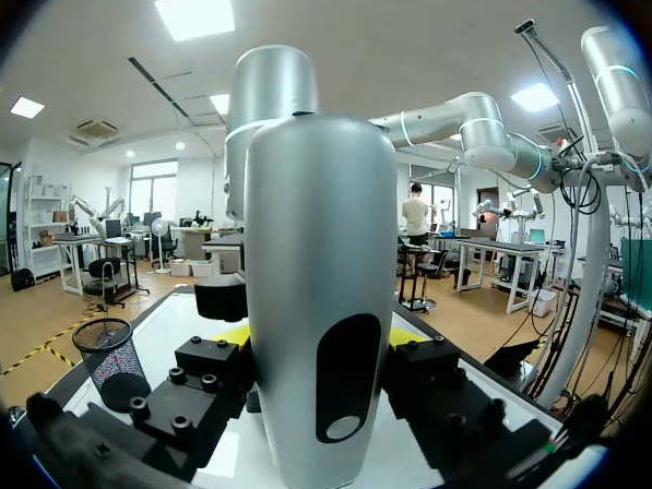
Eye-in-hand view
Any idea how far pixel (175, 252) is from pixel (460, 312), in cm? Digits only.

519

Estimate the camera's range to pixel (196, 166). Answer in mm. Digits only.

4685

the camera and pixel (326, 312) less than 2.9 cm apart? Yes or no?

No.

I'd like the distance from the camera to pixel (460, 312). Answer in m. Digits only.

2.23

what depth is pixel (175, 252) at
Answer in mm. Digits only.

4206

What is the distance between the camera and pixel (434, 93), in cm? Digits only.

227

